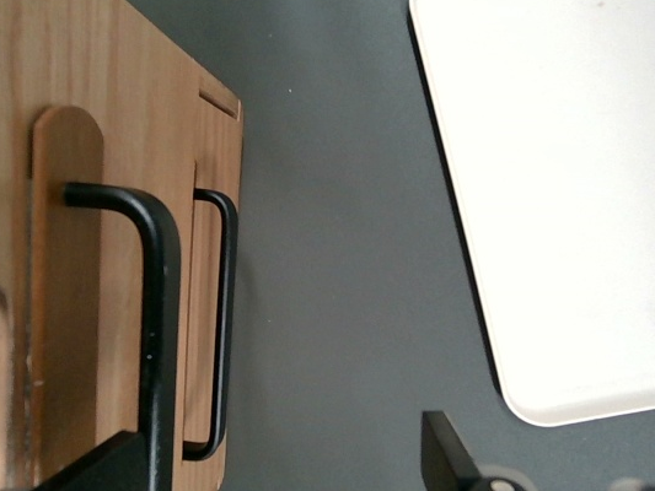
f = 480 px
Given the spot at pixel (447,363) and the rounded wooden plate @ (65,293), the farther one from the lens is the spot at pixel (447,363).
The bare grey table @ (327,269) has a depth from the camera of 40.8 cm.
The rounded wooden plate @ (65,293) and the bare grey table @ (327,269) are 29.0 cm apart.
